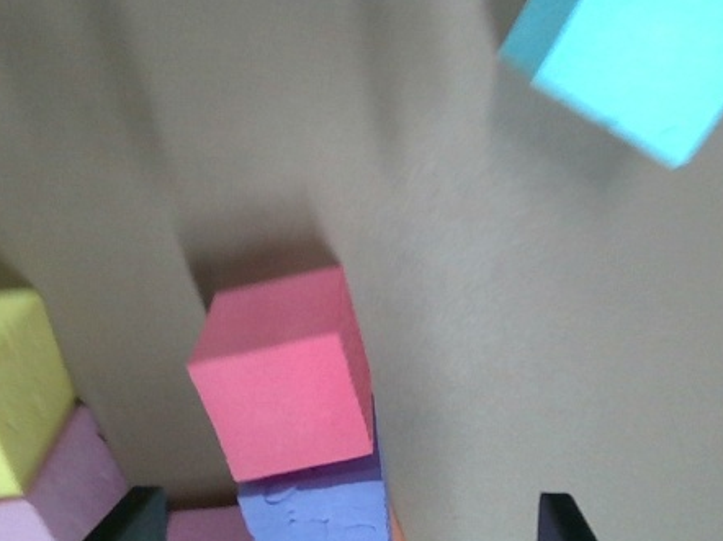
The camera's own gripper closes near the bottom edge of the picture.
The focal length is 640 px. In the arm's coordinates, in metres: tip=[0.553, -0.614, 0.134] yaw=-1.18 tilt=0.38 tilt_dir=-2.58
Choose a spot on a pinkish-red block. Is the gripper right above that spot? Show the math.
Pinkish-red block: at (280, 368)
Spot straight below the gripper: (349, 354)
Gap right in the image ≈ -0.025 m
Gap up in the image ≈ 0.000 m
Image right, in the arm's axes = (cos(yaw), sin(yaw)) = (cos(-1.18), sin(-1.18)) = (0.381, -0.925)
Image up, in the arm's axes = (-sin(yaw), cos(yaw)) = (0.925, 0.381)
Move = gap right × image right + gap up × image up = -0.025 × (0.381, -0.925) + 0.000 × (0.925, 0.381) = (-0.010, 0.023) m
Goal = tip + move = (0.553, -0.614) + (-0.010, 0.023) = (0.543, -0.591) m
Distance to move = √((-0.010)² + 0.023²) = 0.025 m
Lined up (within 0.02 m)? 0.025 ≥ 0.02, so no
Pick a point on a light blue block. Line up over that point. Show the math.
Light blue block: at (651, 17)
Spot straight below the gripper: (349, 354)
Gap right in the image ≈ 0.097 m
Gap up in the image ≈ 0.116 m
Image right, in the arm's axes = (cos(yaw), sin(yaw)) = (cos(-1.18), sin(-1.18)) = (0.381, -0.925)
Image up, in the arm's axes = (-sin(yaw), cos(yaw)) = (0.925, 0.381)
Move = gap right × image right + gap up × image up = 0.097 × (0.381, -0.925) + 0.116 × (0.925, 0.381) = (0.144, -0.046) m
Goal = tip + move = (0.553, -0.614) + (0.144, -0.046) = (0.697, -0.660) m
Distance to move = √(0.144² + (-0.046)²) = 0.151 m
Lined up already (within 0.02 m)? 0.151 ≥ 0.02, so no
